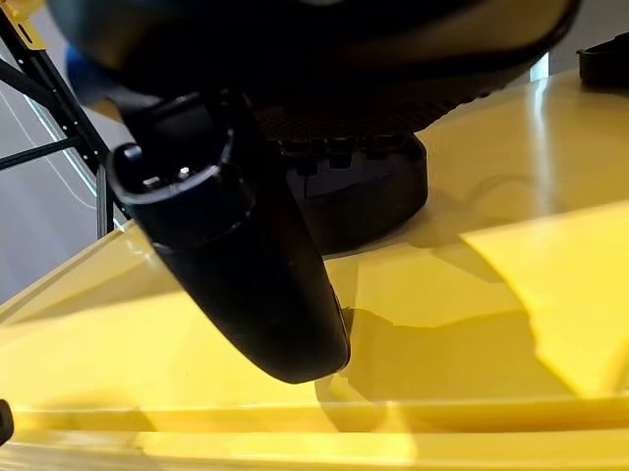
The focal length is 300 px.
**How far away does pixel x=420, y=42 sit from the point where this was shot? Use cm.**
Somewhere near 4.6 cm.

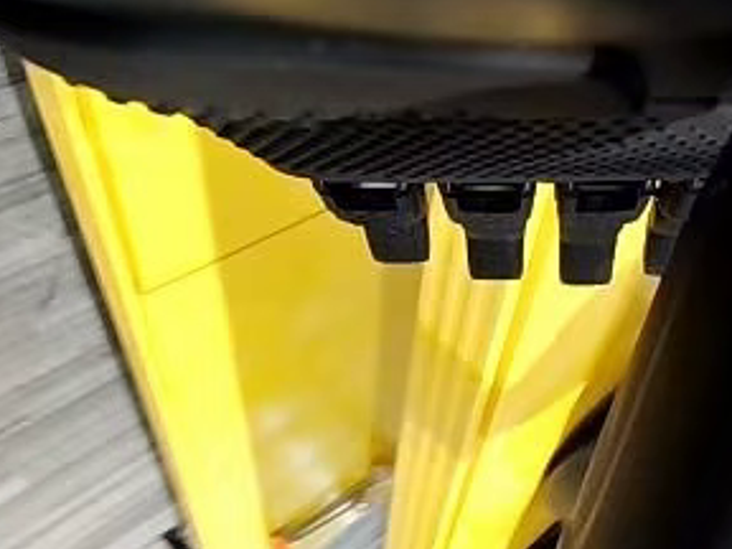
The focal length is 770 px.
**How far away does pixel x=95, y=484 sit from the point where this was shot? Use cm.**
Somewhere near 125.2 cm.

